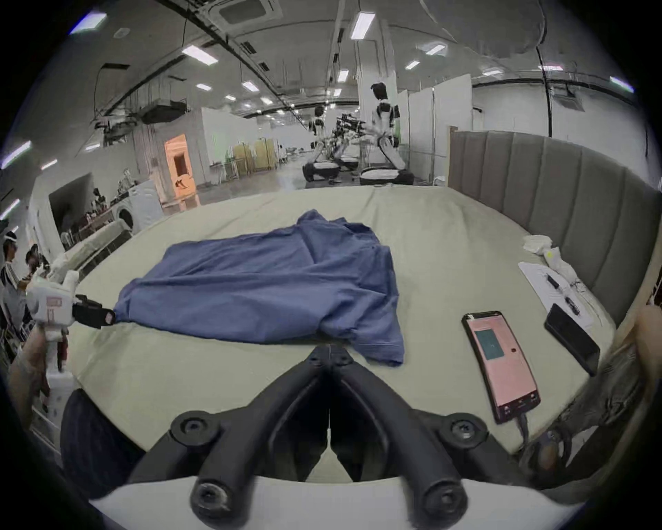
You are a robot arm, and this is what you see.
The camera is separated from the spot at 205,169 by 5.43 m.
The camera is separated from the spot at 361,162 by 4.24 m.
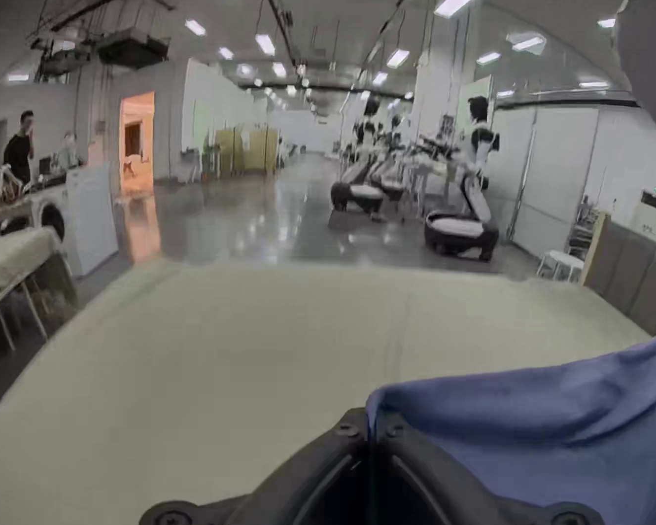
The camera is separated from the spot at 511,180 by 3.00 m.
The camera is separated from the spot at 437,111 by 4.87 m.
